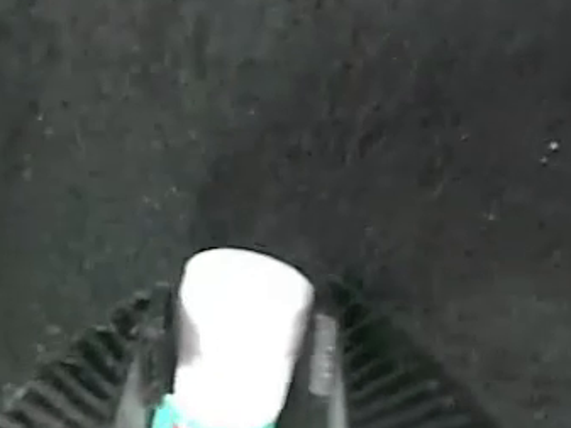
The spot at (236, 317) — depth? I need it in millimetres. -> I'd say 121mm.
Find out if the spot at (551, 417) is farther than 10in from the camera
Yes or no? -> No
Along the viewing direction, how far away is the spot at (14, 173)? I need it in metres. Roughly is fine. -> Roughly 0.13m from the viewpoint.
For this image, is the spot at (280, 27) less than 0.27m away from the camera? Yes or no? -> Yes
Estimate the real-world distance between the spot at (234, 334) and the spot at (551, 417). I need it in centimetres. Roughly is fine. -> About 6cm apart.
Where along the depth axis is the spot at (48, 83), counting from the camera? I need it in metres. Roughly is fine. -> It's roughly 0.12m from the lens.
